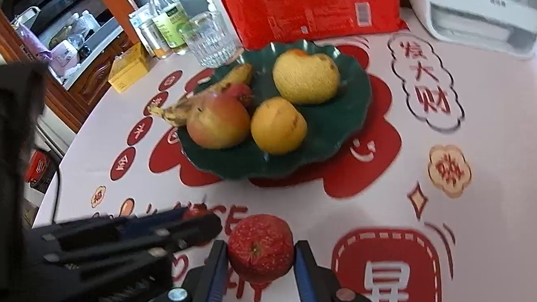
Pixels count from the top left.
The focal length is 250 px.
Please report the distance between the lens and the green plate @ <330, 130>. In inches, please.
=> Somewhere near 9.4 in.
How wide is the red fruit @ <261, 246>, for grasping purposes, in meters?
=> roughly 0.029 m
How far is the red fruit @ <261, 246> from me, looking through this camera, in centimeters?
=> That's 10.6 cm.
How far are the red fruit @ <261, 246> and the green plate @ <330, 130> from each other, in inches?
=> 6.7 in or so.
